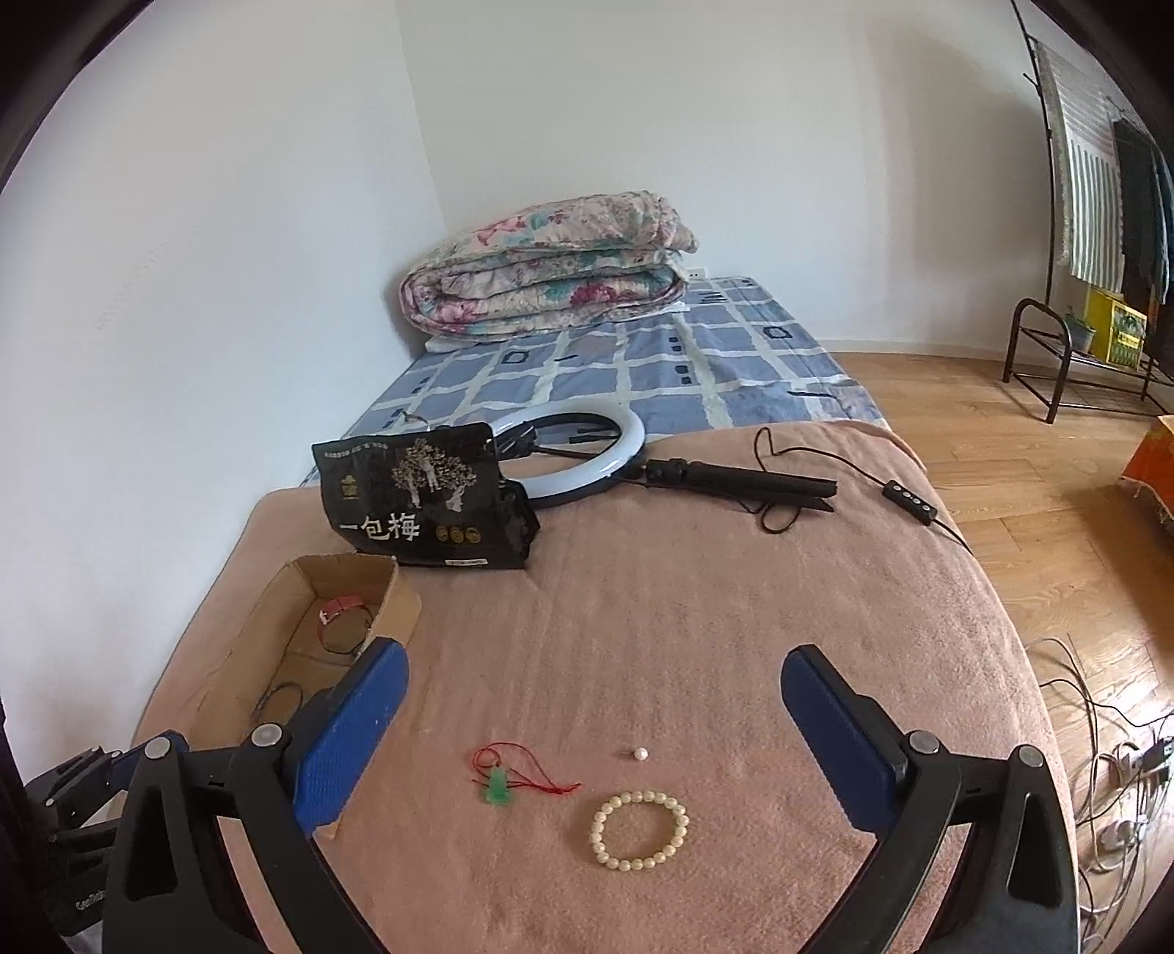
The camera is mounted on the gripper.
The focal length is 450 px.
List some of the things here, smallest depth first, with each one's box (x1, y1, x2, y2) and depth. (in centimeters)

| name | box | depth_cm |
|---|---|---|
| red bracelet | [317, 595, 373, 656] | 34.9 |
| cardboard box | [189, 553, 420, 749] | 37.6 |
| black snack bag | [313, 423, 540, 568] | 42.0 |
| ring light | [490, 398, 645, 508] | 49.7 |
| folded floral quilt | [401, 192, 696, 344] | 95.0 |

